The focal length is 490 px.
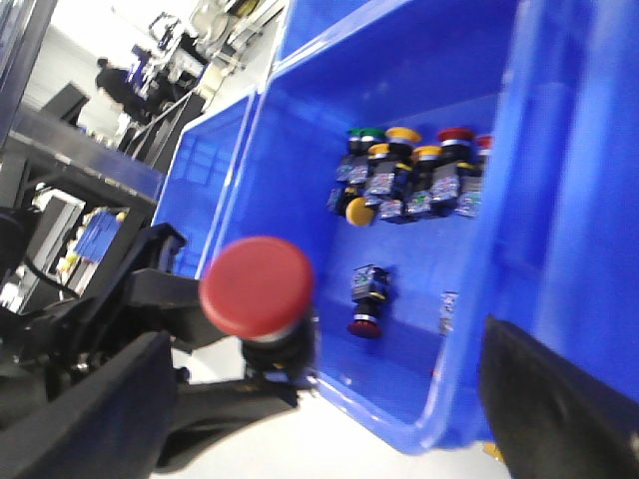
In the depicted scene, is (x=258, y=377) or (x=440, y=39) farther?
(x=440, y=39)

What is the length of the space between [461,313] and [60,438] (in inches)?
8.16

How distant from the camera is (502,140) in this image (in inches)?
10.24

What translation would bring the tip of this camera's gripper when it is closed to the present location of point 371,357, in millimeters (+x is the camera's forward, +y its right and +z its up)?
(416, 52, -108)

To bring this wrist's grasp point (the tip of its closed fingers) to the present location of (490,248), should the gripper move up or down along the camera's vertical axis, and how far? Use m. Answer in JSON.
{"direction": "up", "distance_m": 0.022}

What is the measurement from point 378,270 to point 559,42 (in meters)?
0.324

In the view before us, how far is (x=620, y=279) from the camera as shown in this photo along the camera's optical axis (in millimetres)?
216

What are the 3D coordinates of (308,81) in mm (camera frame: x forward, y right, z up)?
(611, -19, 185)

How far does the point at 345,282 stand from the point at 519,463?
1.737ft

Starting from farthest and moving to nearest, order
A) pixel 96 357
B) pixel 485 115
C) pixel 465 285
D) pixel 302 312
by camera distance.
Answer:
pixel 485 115
pixel 465 285
pixel 96 357
pixel 302 312

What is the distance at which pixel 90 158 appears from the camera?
1.011 meters

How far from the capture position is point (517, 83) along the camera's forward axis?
26.3 cm

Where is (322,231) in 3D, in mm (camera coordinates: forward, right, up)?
(671, -1, -2)

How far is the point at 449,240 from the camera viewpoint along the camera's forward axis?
1.618 ft

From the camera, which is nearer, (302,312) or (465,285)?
(302,312)

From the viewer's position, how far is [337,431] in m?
0.504

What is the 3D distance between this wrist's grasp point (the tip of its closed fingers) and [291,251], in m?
0.055

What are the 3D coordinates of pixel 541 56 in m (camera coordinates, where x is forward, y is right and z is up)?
(0.266, 0.118, 0.093)

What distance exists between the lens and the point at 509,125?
260 millimetres

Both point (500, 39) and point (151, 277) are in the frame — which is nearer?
point (151, 277)

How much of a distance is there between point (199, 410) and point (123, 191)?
38.90 inches

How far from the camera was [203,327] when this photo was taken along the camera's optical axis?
0.240m

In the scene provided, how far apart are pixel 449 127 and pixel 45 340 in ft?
1.482

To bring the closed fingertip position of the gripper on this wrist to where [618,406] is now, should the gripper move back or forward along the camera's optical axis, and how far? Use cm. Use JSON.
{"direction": "back", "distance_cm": 3.9}

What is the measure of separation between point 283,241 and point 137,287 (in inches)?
3.79

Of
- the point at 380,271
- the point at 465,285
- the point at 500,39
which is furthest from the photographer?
the point at 380,271

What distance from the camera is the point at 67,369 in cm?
21.6
